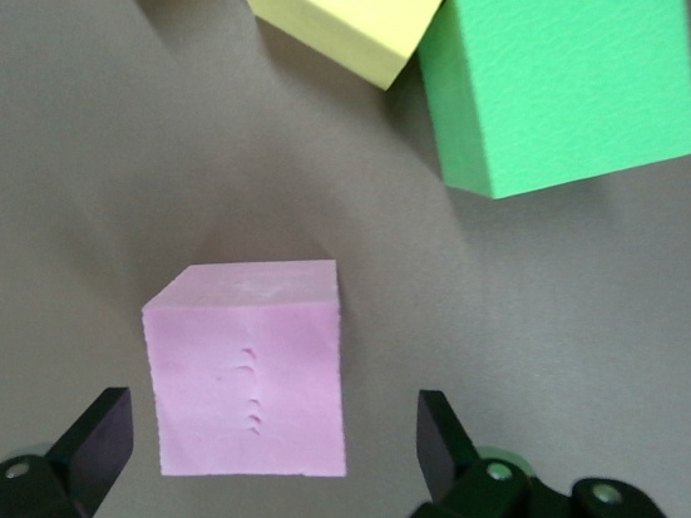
width of the pink block near column 248, row 368 in scene (centimetres): 6.0
the pink block near column 248, row 368 camera distance (centimetres): 15.5
